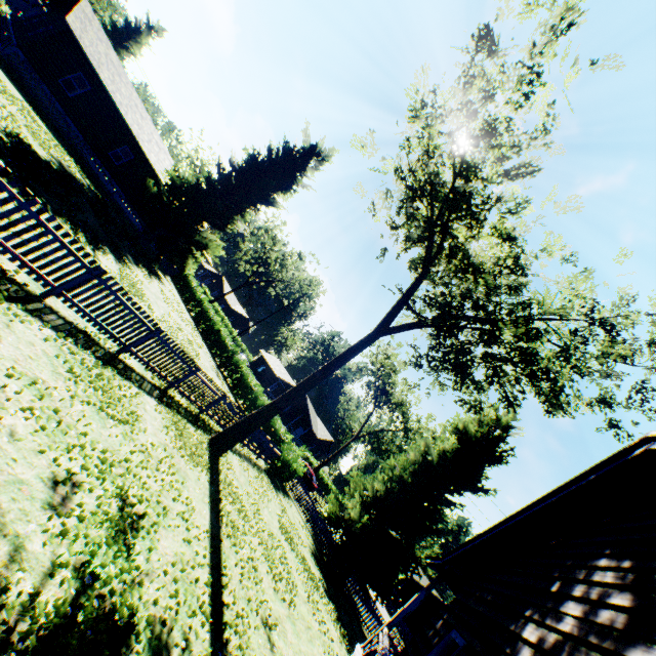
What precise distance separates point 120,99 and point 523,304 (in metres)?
31.1

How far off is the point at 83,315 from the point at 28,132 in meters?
13.5

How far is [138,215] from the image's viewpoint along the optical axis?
30719mm

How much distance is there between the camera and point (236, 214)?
101 ft

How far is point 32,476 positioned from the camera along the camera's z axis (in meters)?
4.30

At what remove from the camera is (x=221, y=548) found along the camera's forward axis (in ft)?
26.9

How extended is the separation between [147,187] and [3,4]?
26801 mm

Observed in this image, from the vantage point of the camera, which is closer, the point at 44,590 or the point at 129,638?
the point at 44,590

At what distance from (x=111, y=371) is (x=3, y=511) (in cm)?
512

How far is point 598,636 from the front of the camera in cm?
280

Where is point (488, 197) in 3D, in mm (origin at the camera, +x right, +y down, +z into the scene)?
(6220, -5068, 12719)

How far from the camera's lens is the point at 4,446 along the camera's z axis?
4.18 metres

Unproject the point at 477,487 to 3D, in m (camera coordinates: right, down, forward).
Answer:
(9.56, 10.22, 21.03)

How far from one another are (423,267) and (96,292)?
46.6 ft

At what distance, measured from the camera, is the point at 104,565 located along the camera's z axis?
14.7ft

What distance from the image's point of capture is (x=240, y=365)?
29078mm

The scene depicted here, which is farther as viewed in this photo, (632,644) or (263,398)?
(263,398)

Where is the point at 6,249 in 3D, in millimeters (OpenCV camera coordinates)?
(-6284, -1533, 6414)

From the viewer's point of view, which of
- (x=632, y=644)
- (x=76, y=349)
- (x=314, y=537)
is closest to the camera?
(x=632, y=644)

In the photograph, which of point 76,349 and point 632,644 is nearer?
point 632,644

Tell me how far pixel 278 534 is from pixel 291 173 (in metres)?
29.0

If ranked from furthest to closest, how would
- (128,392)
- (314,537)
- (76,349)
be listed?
(314,537)
(128,392)
(76,349)

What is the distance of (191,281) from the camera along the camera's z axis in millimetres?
36219
